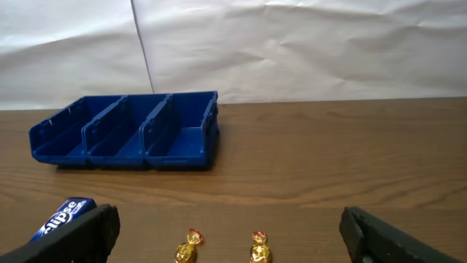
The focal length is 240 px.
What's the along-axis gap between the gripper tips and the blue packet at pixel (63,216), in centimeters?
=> 13.3
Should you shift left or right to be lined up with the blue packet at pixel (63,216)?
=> left
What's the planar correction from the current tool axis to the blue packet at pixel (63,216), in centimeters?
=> 21.3 to the left, then 15.6 down
